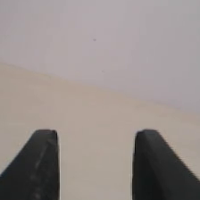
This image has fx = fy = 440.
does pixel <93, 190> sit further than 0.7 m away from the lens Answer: No
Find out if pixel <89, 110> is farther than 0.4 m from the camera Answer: Yes
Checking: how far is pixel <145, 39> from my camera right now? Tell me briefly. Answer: 0.684 m.
